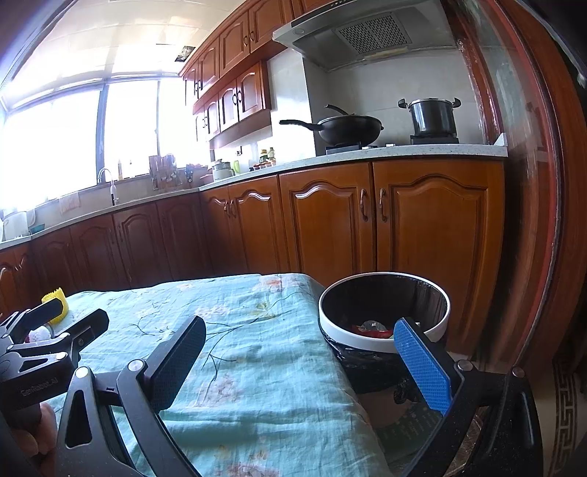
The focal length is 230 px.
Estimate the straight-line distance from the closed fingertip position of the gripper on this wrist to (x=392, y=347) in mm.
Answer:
157

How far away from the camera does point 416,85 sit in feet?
2.84

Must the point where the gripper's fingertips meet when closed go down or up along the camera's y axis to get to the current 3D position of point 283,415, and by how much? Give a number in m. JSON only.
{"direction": "down", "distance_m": 0.113}

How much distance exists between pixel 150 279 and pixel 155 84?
2.04m

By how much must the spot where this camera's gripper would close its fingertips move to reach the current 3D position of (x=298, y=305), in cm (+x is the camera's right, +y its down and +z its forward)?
(-0.1, 5.3, 24.1)

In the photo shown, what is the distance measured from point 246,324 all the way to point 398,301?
0.27 meters

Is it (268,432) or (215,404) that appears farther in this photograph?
(215,404)

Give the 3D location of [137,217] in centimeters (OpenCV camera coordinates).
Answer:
(-110.0, -23.4, 124.8)

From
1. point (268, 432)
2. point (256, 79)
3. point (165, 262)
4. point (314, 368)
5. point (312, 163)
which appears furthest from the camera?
point (165, 262)

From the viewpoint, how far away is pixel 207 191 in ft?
4.84

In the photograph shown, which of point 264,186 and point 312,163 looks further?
point 264,186

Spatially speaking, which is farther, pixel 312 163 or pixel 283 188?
pixel 283 188

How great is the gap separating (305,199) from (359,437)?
87.5cm

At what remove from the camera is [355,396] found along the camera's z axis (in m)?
0.19

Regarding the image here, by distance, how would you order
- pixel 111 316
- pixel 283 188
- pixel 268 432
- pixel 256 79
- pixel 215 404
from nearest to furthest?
pixel 268 432 < pixel 215 404 < pixel 111 316 < pixel 283 188 < pixel 256 79

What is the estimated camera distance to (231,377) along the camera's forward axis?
227 millimetres

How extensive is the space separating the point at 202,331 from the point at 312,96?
136.4 centimetres

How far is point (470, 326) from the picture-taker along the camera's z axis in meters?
0.59

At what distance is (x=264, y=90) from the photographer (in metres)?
1.21

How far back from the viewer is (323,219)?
89.8cm

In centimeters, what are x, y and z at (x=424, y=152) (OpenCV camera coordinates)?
(36.7, -28.8, 53.8)

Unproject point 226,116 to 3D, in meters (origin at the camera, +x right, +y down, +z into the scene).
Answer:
(-0.583, -1.105, 1.536)

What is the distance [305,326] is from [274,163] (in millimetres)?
1314

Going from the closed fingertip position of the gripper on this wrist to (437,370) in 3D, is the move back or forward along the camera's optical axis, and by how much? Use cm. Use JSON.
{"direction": "back", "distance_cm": 6.7}

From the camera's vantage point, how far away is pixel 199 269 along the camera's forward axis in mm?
1634

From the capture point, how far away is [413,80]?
2.826ft

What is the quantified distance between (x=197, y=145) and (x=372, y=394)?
2.51m
